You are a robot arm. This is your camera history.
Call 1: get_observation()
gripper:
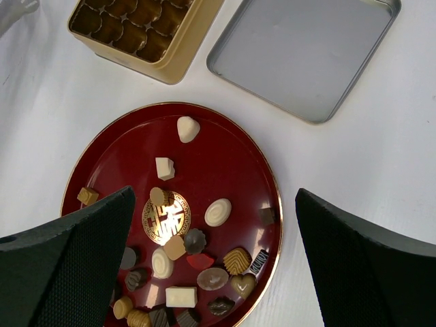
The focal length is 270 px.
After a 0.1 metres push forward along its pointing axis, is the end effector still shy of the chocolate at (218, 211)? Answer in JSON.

{"value": false}

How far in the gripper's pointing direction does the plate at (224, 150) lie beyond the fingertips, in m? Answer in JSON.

{"value_m": 0.152}

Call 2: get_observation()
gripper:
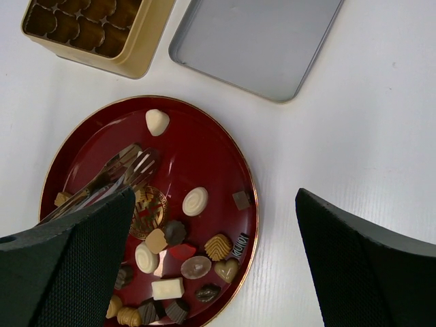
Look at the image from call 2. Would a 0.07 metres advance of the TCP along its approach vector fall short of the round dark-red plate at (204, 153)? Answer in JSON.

{"value": true}

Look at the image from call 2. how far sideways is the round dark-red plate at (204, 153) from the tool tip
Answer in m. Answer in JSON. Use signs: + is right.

{"right_m": -0.016}

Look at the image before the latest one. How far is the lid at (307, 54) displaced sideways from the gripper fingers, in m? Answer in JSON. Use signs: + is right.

{"right_m": 0.115}

